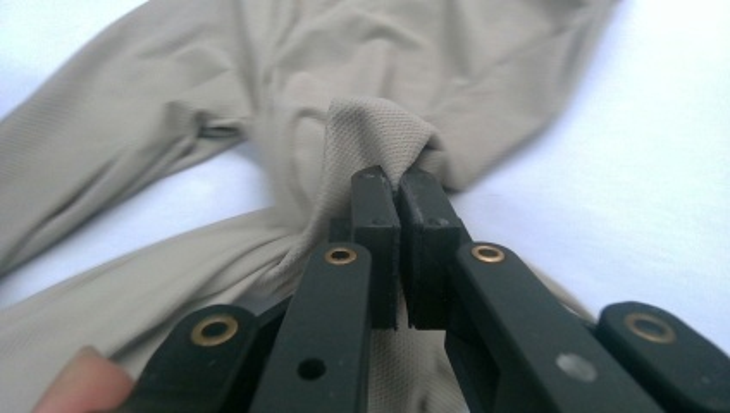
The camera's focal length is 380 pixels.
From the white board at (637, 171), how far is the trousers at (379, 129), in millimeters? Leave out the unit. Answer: 142
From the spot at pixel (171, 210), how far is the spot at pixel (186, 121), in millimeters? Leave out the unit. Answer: 43
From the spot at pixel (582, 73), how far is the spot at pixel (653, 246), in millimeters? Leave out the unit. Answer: 114
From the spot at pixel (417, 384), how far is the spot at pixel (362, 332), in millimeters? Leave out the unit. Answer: 59
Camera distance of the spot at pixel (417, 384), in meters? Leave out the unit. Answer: 0.103
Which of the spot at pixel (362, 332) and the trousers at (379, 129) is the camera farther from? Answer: trousers at (379, 129)
